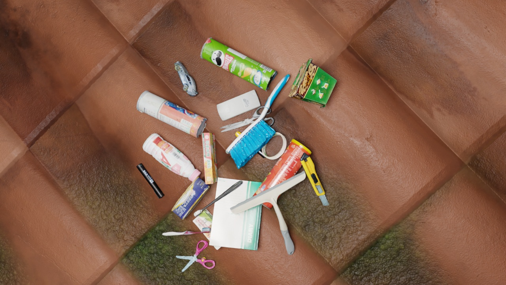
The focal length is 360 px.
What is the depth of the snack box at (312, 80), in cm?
108.3
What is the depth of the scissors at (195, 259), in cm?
116.9
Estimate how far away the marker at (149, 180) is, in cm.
118.5
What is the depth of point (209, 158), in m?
1.117
